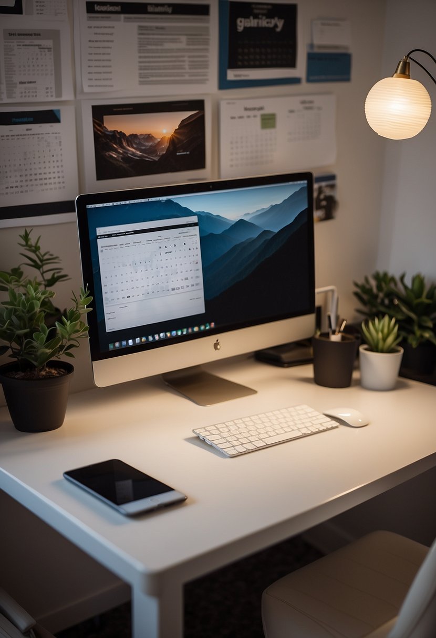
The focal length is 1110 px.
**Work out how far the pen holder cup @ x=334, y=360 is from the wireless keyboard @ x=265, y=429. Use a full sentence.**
The direct distance between the pen holder cup @ x=334, y=360 and the wireless keyboard @ x=265, y=429 works out to 1.1 ft.

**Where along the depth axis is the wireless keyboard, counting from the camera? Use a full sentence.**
The camera is separated from the wireless keyboard by 7.2 ft.

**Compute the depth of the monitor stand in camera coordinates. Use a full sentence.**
By my estimate, the monitor stand is 8.0 ft from the camera.

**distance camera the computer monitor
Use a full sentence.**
Looking through the camera, the computer monitor is about 7.7 ft away.

